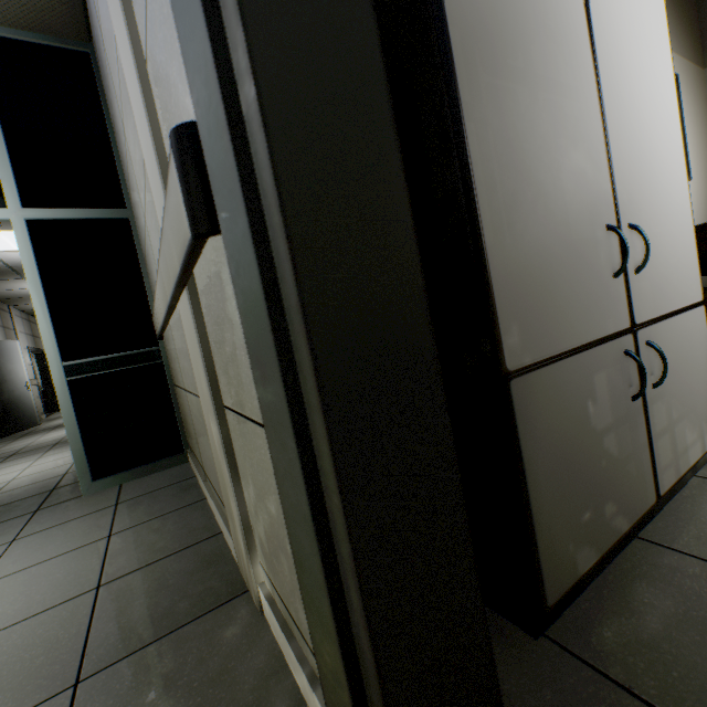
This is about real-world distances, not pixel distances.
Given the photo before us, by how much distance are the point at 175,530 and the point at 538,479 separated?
5.60ft

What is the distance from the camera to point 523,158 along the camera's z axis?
802 millimetres

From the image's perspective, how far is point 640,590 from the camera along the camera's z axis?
0.90 metres

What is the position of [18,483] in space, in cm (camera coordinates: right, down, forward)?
(-314, 121, 331)

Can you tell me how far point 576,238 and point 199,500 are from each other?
218cm

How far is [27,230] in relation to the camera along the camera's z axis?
244 centimetres

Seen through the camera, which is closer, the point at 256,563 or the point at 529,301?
the point at 529,301

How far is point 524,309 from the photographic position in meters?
0.78

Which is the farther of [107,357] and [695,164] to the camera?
[695,164]

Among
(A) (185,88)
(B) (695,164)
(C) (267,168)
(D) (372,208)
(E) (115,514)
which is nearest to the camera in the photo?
(C) (267,168)

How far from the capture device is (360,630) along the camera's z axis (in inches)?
18.4

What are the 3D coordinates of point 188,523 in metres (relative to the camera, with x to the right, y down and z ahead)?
(-0.84, 0.86, 1.79)

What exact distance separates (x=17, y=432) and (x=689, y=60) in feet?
39.2

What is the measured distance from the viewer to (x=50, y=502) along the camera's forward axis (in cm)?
257

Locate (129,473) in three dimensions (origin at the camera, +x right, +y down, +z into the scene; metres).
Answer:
(-1.70, 0.91, 2.68)

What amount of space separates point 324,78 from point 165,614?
1519 millimetres

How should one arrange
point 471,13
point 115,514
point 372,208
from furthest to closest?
1. point 115,514
2. point 471,13
3. point 372,208

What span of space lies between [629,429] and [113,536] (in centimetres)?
229

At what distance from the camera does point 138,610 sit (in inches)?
47.7

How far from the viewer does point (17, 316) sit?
10.2 meters

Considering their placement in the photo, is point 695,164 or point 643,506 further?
point 695,164

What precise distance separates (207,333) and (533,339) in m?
0.86

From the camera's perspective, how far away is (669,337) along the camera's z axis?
1166 millimetres
